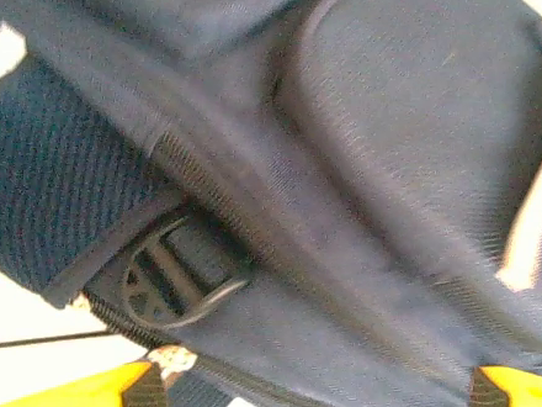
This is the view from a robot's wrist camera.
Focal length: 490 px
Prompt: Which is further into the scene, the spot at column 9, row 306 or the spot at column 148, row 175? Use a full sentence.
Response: Between the spot at column 9, row 306 and the spot at column 148, row 175, the greater distance from the camera belongs to the spot at column 9, row 306.

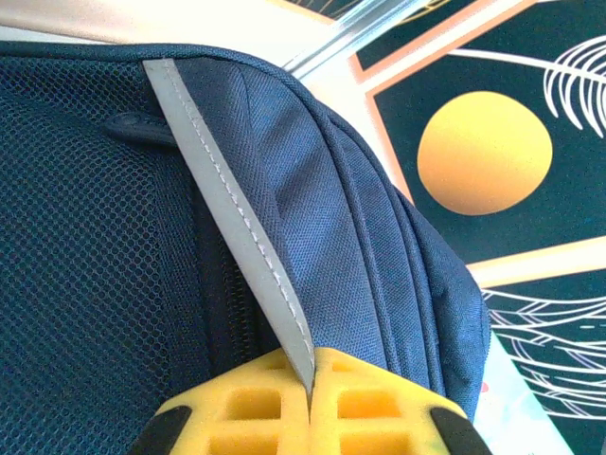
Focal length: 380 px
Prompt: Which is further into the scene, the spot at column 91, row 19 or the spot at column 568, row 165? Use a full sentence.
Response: Between the spot at column 91, row 19 and the spot at column 568, row 165, the greater distance from the camera belongs to the spot at column 568, row 165.

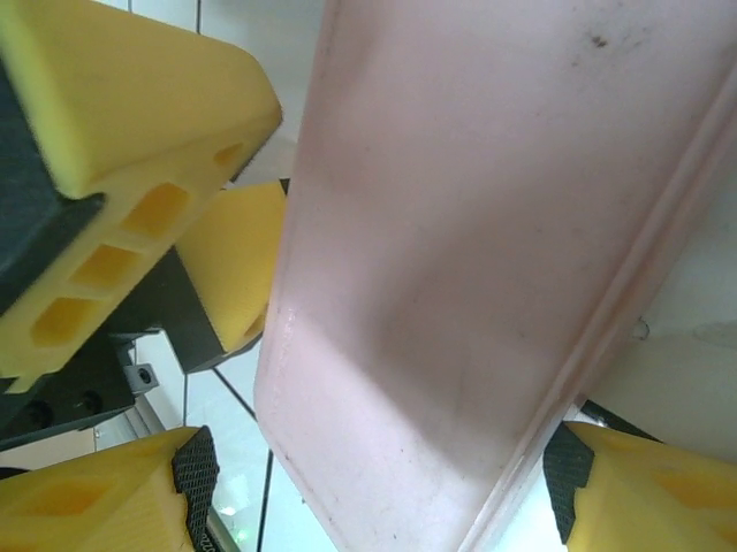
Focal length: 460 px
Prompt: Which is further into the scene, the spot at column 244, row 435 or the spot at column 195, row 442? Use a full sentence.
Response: Between the spot at column 244, row 435 and the spot at column 195, row 442, the greater distance from the camera belongs to the spot at column 244, row 435.

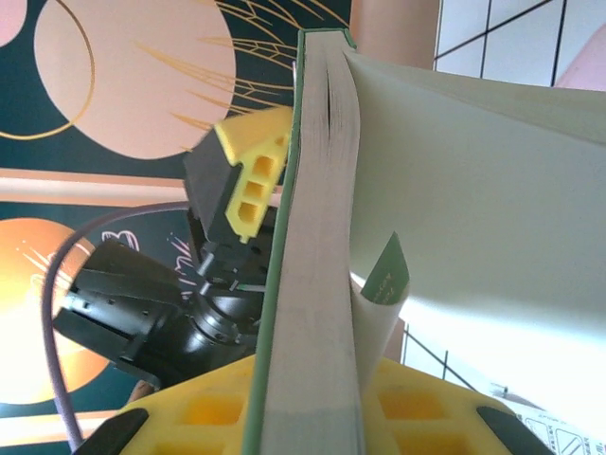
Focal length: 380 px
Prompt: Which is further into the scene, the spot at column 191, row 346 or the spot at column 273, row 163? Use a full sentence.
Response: Between the spot at column 191, row 346 and the spot at column 273, row 163, the greater distance from the camera belongs to the spot at column 191, row 346.

